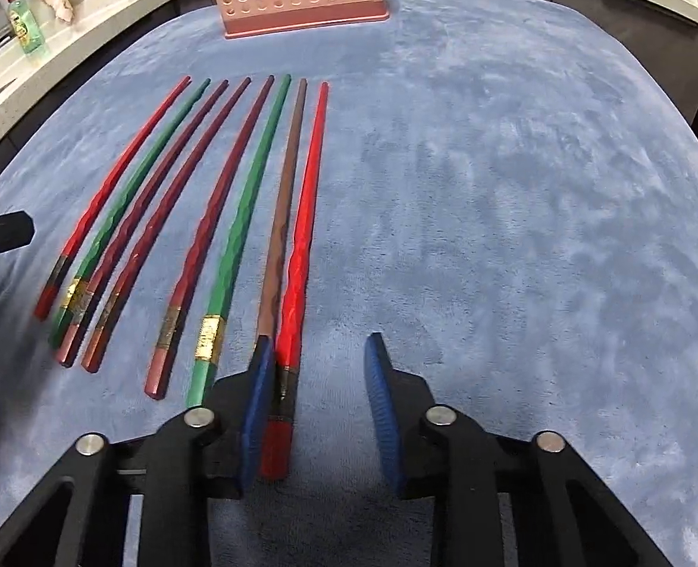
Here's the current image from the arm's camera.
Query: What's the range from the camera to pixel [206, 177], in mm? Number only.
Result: 193
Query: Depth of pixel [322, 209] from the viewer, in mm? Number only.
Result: 171
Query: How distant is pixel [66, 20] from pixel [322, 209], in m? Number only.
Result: 1.006
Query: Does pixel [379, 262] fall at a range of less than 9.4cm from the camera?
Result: No
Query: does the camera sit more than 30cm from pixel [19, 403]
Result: No
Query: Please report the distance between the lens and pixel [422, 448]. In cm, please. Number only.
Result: 7.4
